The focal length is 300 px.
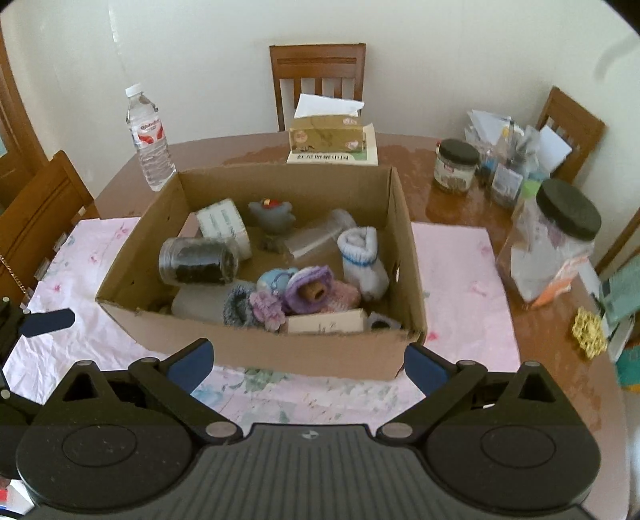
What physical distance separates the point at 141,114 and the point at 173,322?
1.359 feet

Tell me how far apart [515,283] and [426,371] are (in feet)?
1.01

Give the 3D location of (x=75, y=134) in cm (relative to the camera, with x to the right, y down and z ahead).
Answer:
(-144.7, -86.6, 124.8)

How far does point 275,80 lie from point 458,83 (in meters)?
0.78

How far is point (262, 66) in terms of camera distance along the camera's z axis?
101.8 centimetres

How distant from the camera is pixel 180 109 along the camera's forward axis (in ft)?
3.88

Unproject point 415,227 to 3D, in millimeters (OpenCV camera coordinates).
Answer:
(151, -68, 407)

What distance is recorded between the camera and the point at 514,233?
309 millimetres

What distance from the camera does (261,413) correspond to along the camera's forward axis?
0.26m

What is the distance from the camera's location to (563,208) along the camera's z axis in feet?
0.73

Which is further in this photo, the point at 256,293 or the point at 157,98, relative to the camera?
the point at 157,98

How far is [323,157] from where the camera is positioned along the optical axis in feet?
1.65

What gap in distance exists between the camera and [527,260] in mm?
294

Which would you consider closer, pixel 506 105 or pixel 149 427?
pixel 149 427

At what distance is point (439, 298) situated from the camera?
0.33m

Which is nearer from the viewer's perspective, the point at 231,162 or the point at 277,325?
the point at 277,325

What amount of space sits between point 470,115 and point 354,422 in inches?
48.35
